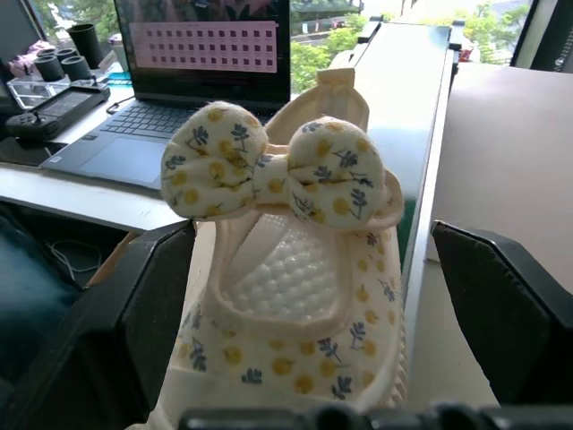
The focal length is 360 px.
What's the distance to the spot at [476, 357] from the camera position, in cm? 8.3
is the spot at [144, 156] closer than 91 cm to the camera yes
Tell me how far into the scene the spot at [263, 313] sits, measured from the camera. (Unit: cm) 10.9
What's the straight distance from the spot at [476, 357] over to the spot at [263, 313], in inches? 2.3
